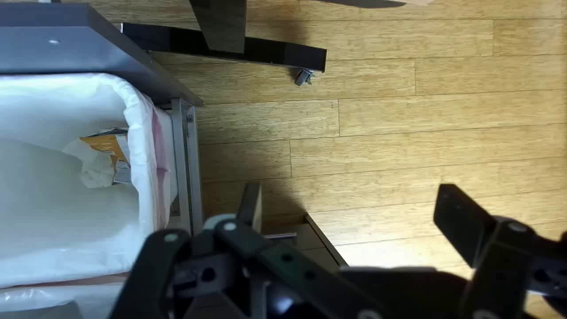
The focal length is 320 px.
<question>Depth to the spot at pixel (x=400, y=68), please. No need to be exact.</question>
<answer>Close to 49 in.</answer>
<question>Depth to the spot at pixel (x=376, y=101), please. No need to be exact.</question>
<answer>Close to 49 in.</answer>
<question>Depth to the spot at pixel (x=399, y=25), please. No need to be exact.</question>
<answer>Close to 48 in.</answer>
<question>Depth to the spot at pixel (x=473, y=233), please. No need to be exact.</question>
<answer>Close to 5 in.</answer>
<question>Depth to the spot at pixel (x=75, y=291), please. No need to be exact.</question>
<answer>Close to 17 in.</answer>
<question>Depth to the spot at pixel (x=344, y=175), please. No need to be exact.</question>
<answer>Close to 50 in.</answer>
